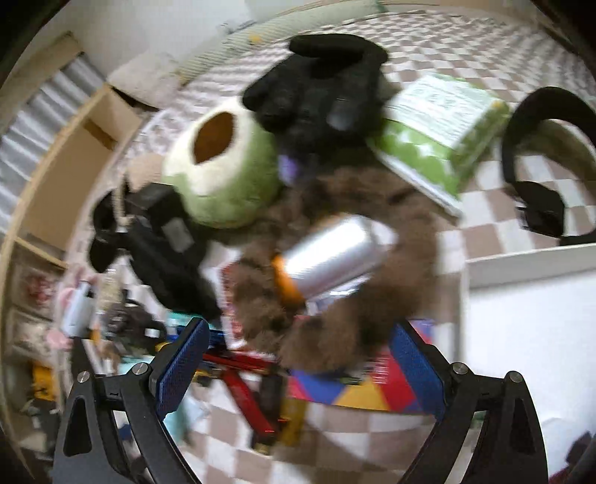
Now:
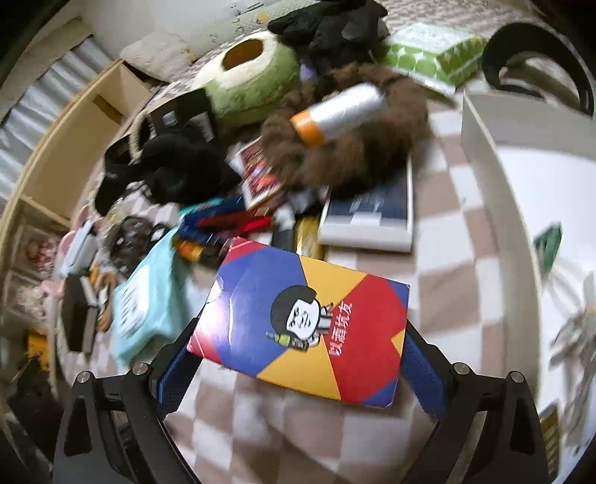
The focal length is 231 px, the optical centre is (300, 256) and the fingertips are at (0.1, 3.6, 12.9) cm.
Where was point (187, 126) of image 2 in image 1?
[161, 233]
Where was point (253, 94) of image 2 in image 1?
[226, 207]
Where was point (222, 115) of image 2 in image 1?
[196, 221]
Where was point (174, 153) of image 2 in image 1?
[150, 260]
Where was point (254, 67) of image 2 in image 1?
[226, 166]
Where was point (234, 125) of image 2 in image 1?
[211, 227]
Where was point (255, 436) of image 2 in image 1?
out of view
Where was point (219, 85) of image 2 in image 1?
[190, 186]
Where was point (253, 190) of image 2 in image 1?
[234, 330]
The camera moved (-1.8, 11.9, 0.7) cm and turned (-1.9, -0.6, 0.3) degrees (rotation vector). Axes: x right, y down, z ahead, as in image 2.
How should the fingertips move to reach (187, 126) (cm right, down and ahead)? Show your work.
Same point in image 1: (161, 233)
Lens distortion: too large to triangulate
Depth by eye ≈ 19.2 cm
Right of the camera ≈ -11.8 cm
Down from the camera ≈ -13.7 cm
Offset = (right, down, depth) - fingertips = (-11.8, -13.7, 19.2) - (0.1, 3.6, 12.9) = (-11.9, -17.3, 6.3) cm
Between the fingers? no
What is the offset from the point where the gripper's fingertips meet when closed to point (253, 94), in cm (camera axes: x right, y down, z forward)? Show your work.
Same point in image 1: (226, 207)
Lens distortion: too large to triangulate
Depth by eye ≈ 20.1 cm
Right of the camera ≈ -5.0 cm
Down from the camera ≈ -17.5 cm
Offset = (right, down, depth) - fingertips = (-5.0, -17.5, 20.1) - (0.1, 3.6, 12.9) = (-5.1, -21.1, 7.2) cm
Between the fingers? no
